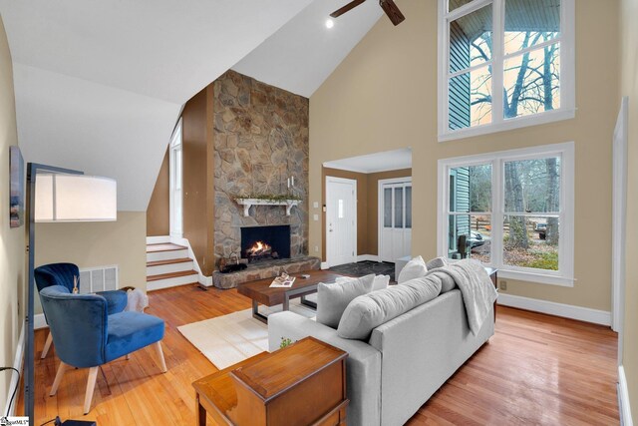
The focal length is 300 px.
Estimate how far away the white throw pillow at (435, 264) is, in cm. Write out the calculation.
Endpoints: (426, 266), (447, 260)
True size ≈ 20.3 cm
Size in the image = √((447 - 426)² + (266 - 260)²) = 22 px
Distance = focal length · true size / size in the image = 300 · 20.3 / 22 = 276.8 cm
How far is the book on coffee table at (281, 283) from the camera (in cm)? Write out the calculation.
Endpoints: (271, 282), (294, 282)
True size ≈ 27.4 cm
Size in the image = 294 - 271 = 23 px
Distance = focal length · true size / size in the image = 300 · 27.4 / 23 = 357.4 cm
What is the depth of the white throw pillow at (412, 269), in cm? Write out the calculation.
Endpoints: (396, 280), (427, 270)
True size ≈ 27.7 cm
Size in the image = √((427 - 396)² + (280 - 270)²) = 33 px
Distance = focal length · true size / size in the image = 300 · 27.7 / 33 = 251.8 cm
